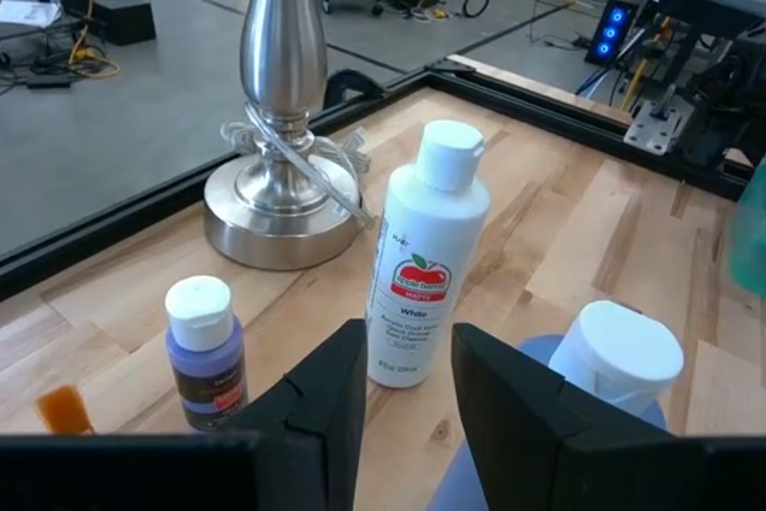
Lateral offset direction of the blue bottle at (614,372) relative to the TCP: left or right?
right
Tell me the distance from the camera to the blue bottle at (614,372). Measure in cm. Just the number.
11.3
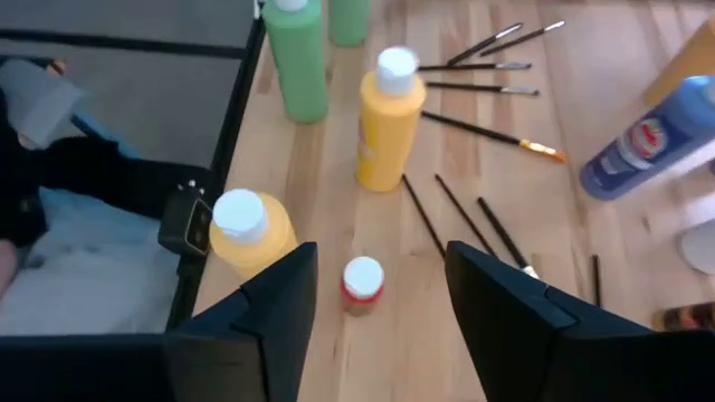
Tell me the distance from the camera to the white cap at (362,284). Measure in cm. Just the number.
24.9
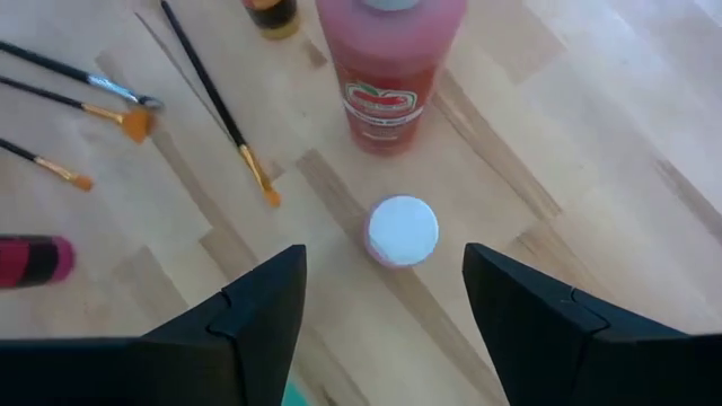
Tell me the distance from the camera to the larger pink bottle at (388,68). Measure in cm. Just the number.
12.2
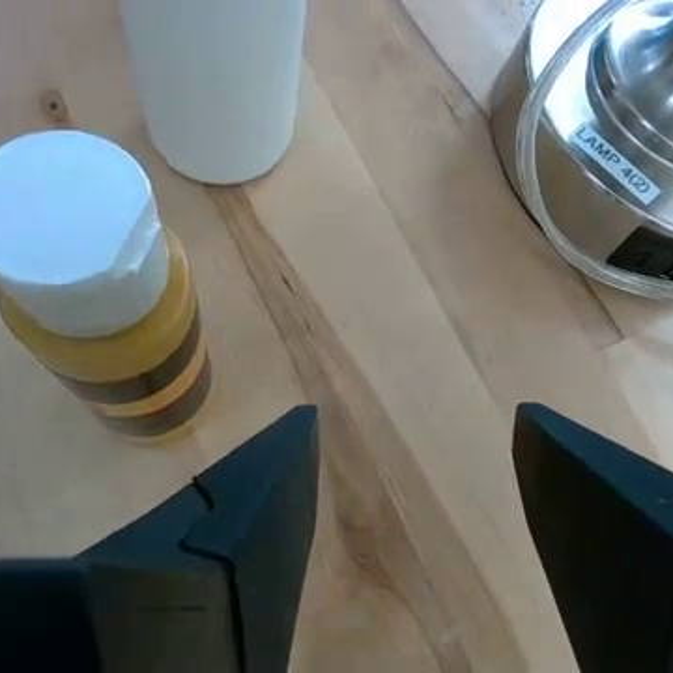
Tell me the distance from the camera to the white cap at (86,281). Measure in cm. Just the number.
8.6
